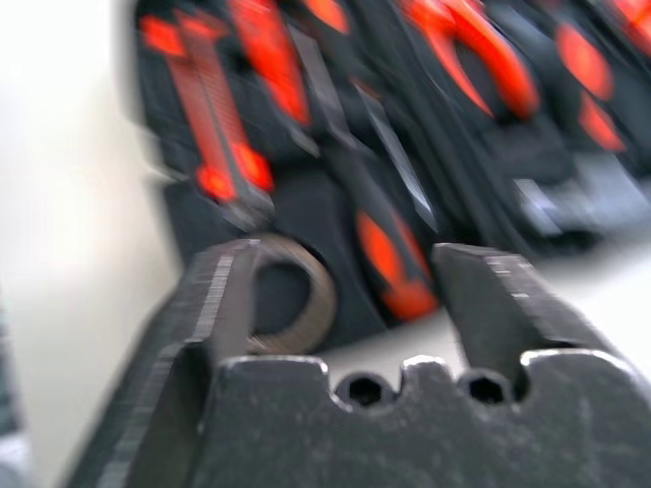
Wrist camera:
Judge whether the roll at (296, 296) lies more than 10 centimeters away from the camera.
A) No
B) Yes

B)

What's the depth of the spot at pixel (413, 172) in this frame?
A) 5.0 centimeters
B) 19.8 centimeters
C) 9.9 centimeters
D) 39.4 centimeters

B)

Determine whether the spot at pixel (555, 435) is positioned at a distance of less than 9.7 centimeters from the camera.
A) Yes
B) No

A)

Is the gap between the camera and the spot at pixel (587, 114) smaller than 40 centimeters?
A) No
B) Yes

B)

